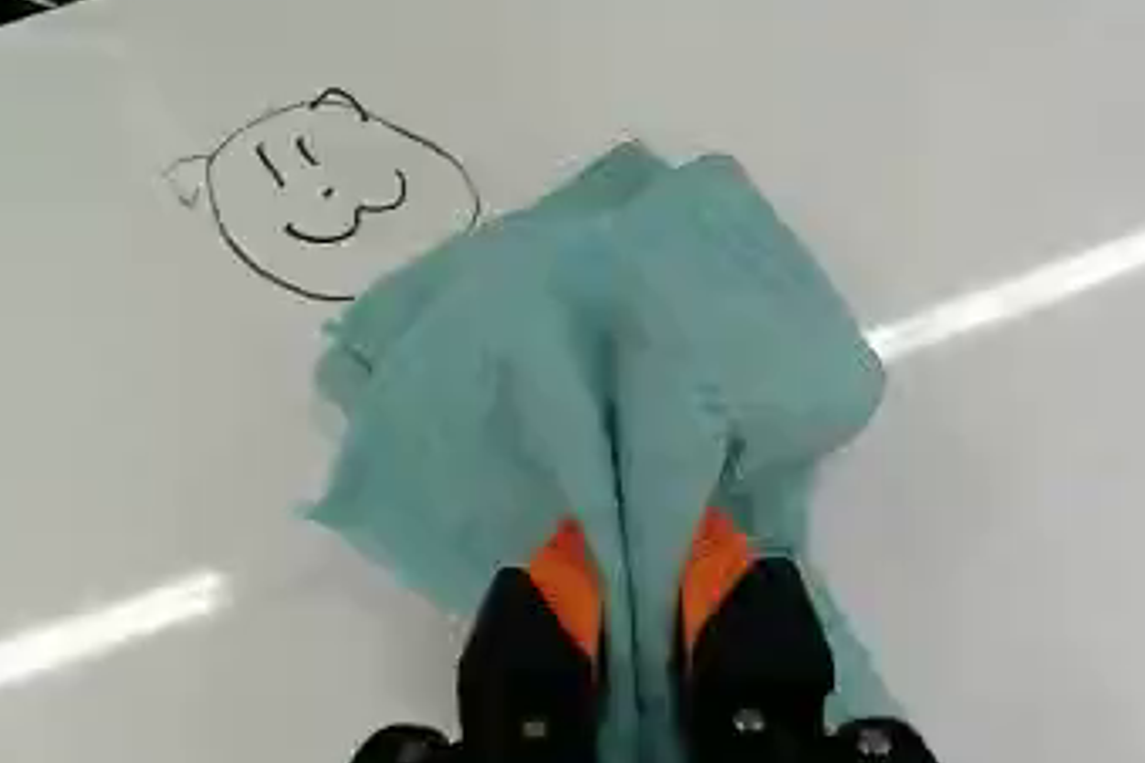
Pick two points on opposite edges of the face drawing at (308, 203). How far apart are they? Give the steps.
Real size ≈ 8.6 cm
Endpoints: (233, 249), (421, 135)
Size in pixels = √((421 − 233)² + (249 − 135)²) = 220 px
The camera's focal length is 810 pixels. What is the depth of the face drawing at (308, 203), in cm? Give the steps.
Depth = focal length × real size ÷ size in pixels = 810 × 8.6 ÷ 220 = 31.7 cm
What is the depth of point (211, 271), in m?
0.31
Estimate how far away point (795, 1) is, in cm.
35.2
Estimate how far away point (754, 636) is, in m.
0.14
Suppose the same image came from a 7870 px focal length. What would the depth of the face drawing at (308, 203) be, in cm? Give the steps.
Depth = focal length × real size ÷ size in pixels = 7870 × 8.6 ÷ 220 = 307.6 cm
